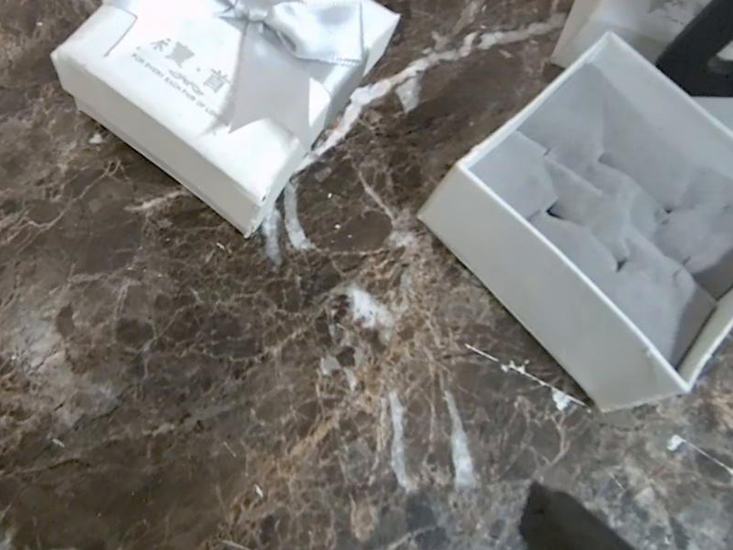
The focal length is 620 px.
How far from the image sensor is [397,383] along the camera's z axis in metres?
0.192

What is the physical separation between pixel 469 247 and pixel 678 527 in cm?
8.5

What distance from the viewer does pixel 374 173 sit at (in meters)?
0.210

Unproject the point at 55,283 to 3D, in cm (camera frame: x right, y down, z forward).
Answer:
(-9.2, 0.3, 17.3)

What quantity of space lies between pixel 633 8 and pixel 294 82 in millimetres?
122

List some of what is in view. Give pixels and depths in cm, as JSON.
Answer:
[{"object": "grey bow", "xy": [279, 70], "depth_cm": 16.6}]

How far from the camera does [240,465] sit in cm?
17.5

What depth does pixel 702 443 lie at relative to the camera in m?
0.210

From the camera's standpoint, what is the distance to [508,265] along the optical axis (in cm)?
18.8

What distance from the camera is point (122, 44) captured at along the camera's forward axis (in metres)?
0.158

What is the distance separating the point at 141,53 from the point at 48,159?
52mm

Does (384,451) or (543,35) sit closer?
(384,451)

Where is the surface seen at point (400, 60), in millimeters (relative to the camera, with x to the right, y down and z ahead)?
(11, -73, 226)

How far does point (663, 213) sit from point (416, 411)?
87 mm

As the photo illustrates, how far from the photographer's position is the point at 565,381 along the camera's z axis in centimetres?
20.5

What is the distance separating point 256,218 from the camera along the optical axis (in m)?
0.170

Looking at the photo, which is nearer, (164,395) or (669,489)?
(164,395)

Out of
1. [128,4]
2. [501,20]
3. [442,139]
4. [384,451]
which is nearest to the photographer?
[128,4]
